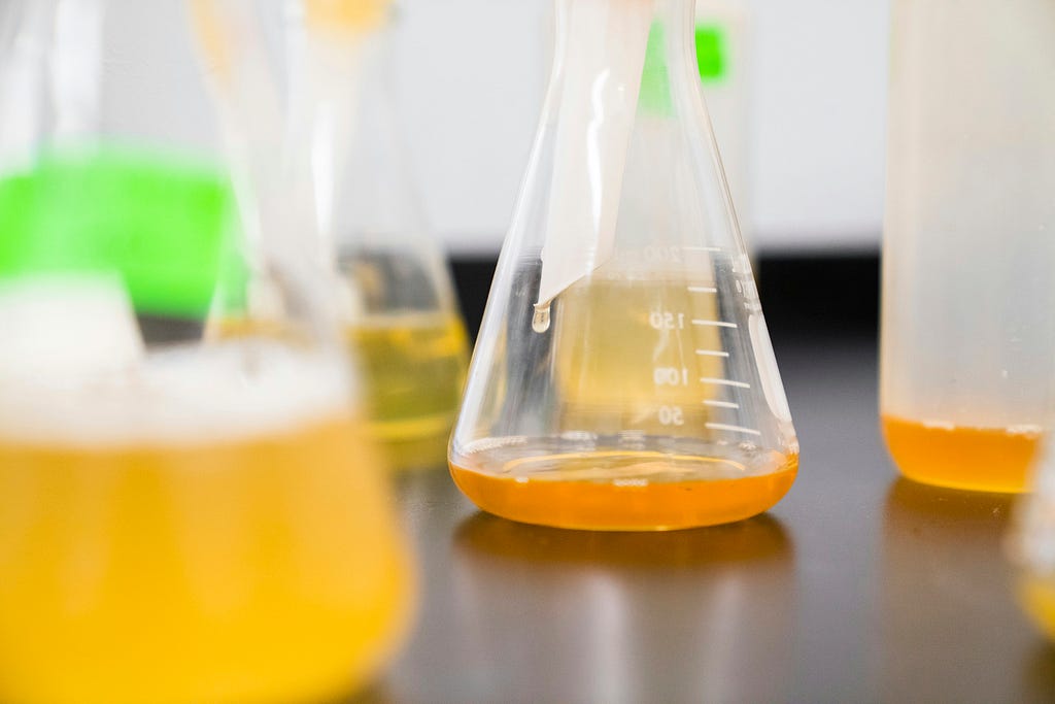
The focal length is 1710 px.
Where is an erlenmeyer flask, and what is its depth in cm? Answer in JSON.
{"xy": [395, 279], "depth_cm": 57.5}
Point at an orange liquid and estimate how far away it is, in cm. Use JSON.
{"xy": [621, 494], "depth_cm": 41.5}
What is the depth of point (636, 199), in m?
0.44
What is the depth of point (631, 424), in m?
0.43
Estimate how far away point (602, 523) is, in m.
0.42
